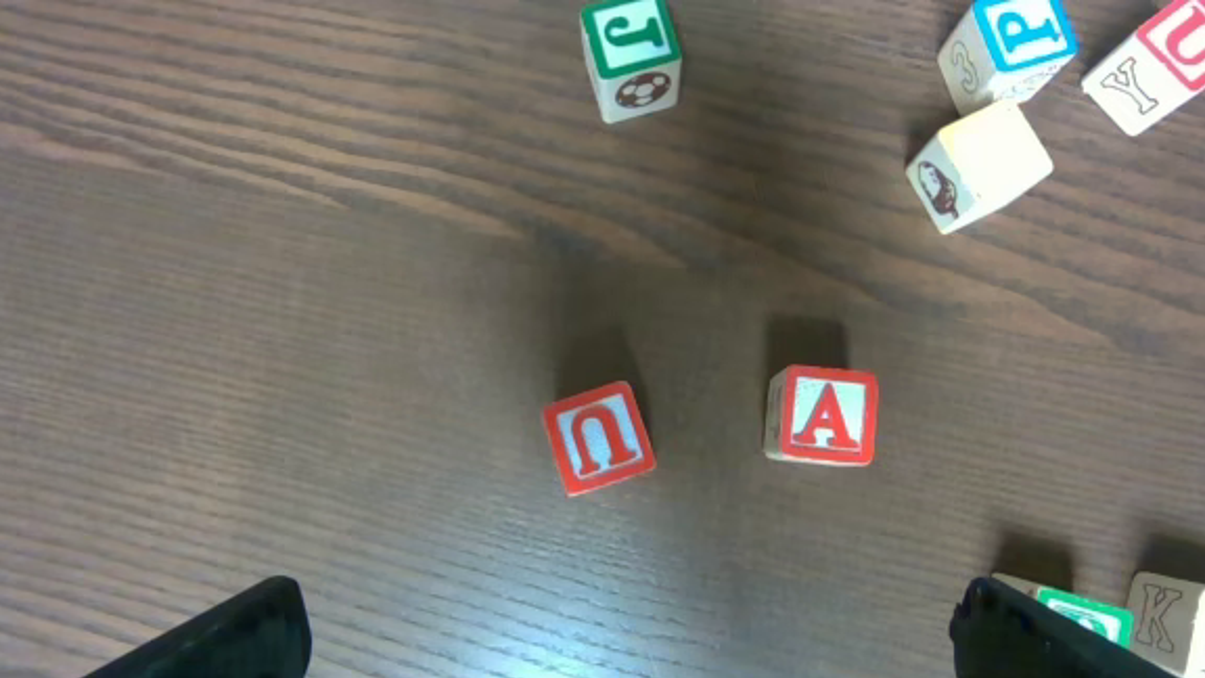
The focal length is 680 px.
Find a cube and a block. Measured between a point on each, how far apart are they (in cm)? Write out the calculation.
Cube: pixel (630, 44), depth ~ 23.6 cm
Block: pixel (593, 421), depth ~ 21.7 cm
Difference across the image ~ 13.1 cm
Depth difference = 23.6 - 21.7 = 1.9 cm
Straight-line distance = sqrt(difference across the image**2 + depth difference**2) = sqrt(13.1**2 + 1.9**2) = 13.2 cm
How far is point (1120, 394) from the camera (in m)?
0.247
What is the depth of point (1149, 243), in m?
0.254
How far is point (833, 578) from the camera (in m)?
0.240
